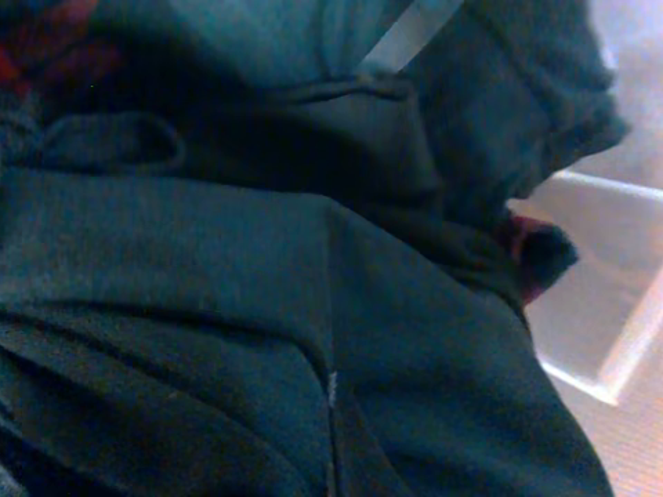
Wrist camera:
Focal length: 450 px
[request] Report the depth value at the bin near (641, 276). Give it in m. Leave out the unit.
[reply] 0.304
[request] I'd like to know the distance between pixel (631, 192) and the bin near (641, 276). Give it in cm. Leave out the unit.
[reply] 5.8
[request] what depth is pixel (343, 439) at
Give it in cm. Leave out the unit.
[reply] 6.6
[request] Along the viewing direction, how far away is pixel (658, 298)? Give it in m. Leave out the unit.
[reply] 0.311
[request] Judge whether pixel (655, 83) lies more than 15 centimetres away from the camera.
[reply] yes
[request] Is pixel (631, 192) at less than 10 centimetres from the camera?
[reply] no
